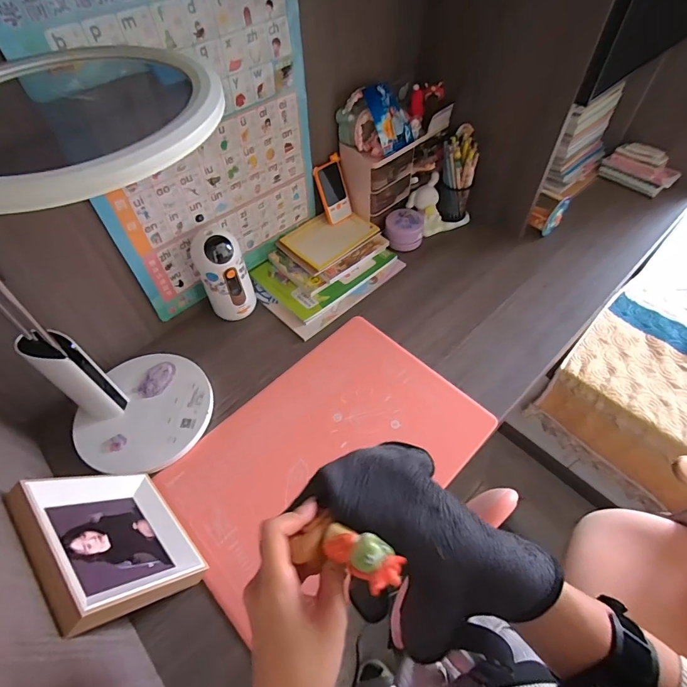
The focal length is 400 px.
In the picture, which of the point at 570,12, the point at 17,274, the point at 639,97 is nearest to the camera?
the point at 17,274

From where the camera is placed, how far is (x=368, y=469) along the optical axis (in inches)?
11.20

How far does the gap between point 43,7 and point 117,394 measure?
478mm

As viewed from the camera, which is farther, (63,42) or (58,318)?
(58,318)

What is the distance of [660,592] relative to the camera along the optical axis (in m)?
0.69

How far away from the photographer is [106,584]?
0.44 meters

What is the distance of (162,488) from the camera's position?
581mm

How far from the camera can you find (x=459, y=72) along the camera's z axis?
77.0cm

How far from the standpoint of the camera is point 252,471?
0.61 metres

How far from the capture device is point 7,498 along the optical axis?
0.44m

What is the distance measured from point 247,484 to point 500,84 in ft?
2.69

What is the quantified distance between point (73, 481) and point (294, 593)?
1.341 ft

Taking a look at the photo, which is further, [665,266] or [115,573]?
[665,266]

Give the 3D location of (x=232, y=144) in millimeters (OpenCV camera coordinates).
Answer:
(-177, -315, 639)

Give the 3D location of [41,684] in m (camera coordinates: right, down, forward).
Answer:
(-0.226, 0.255, 0.301)

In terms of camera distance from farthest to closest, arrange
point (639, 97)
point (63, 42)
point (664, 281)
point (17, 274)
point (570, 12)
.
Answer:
point (664, 281) → point (639, 97) → point (570, 12) → point (17, 274) → point (63, 42)

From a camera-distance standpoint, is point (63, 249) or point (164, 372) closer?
point (63, 249)

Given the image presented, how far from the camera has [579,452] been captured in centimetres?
112.7

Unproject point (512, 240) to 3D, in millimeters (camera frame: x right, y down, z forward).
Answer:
(361, -219, 859)

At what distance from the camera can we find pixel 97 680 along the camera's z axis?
35.1 centimetres

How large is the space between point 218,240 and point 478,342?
48.3 centimetres

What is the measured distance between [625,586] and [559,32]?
92.3 centimetres

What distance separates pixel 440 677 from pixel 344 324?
526 millimetres
